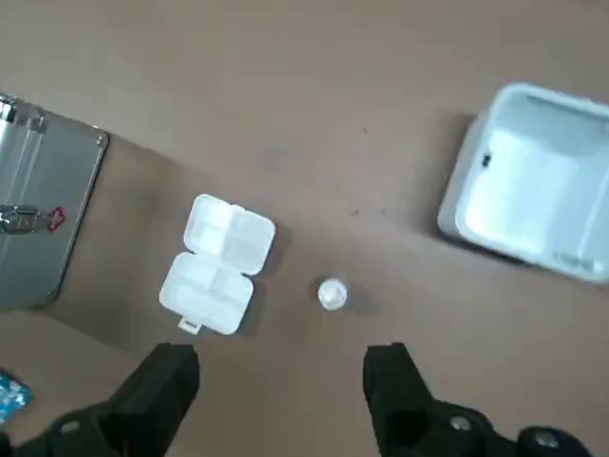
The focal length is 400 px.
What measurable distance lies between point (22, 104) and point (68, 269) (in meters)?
0.24

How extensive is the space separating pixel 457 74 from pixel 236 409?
1.651ft

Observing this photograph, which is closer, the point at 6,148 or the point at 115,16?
the point at 6,148

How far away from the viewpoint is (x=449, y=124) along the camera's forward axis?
1.545ft

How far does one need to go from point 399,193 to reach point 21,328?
55.5cm

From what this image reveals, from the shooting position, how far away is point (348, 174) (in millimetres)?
490

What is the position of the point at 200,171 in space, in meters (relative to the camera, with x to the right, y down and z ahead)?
(-0.136, -0.074, 0.517)

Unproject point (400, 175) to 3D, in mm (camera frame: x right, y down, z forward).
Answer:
(117, -64, 481)

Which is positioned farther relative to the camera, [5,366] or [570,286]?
[5,366]

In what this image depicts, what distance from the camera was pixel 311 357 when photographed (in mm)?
499

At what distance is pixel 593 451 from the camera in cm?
44.9

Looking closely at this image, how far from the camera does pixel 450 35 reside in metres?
0.47

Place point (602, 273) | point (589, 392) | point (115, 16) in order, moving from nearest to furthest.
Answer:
point (602, 273)
point (589, 392)
point (115, 16)

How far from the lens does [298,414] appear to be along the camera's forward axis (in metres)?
0.50

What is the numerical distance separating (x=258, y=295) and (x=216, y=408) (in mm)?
162

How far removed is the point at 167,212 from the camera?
52.4 cm

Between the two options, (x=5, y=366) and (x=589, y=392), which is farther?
(x=5, y=366)

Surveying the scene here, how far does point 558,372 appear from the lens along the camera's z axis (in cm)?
45.6

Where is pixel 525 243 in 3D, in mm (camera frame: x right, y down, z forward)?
(258, 17, 455)

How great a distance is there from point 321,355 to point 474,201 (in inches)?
10.42

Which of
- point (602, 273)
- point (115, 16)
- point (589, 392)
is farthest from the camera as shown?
point (115, 16)

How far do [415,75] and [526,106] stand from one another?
14.3 centimetres

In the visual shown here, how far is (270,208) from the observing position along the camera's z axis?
504 millimetres
